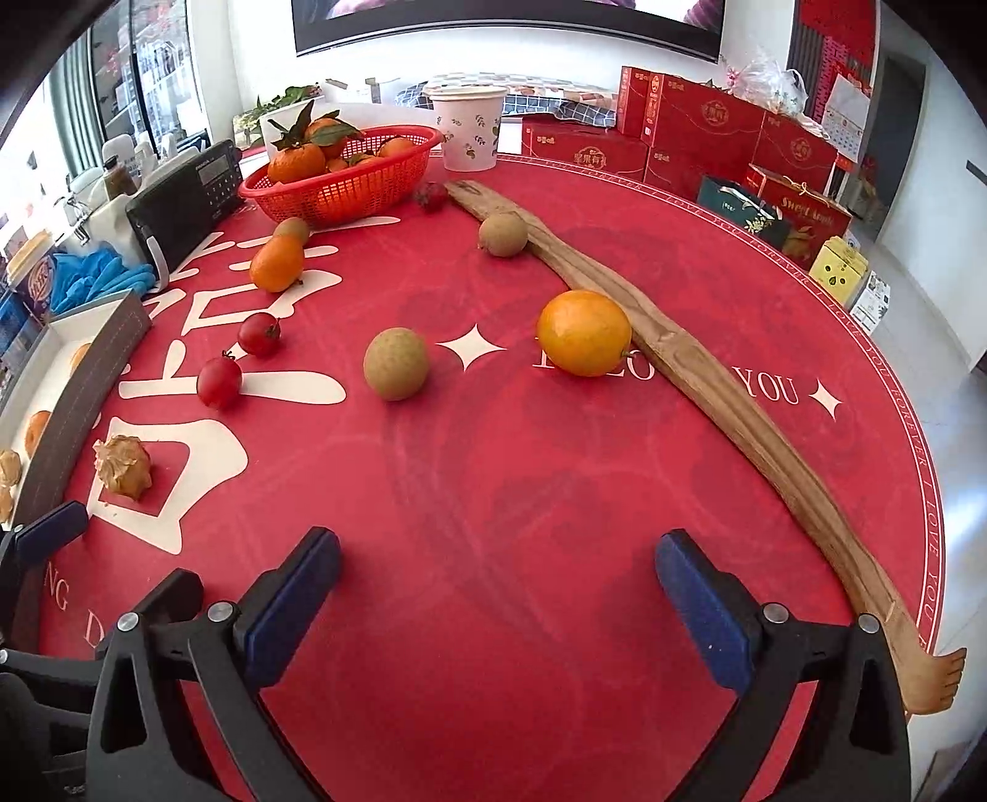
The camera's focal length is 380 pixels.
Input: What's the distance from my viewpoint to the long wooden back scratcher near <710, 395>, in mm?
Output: About 140 millimetres.
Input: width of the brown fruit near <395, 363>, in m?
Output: I'd estimate 0.026 metres.
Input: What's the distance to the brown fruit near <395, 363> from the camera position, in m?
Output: Depth: 0.132 metres.
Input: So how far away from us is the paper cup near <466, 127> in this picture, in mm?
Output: It's about 264 millimetres away.
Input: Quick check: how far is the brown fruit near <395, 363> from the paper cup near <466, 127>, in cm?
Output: Around 27.5 centimetres.
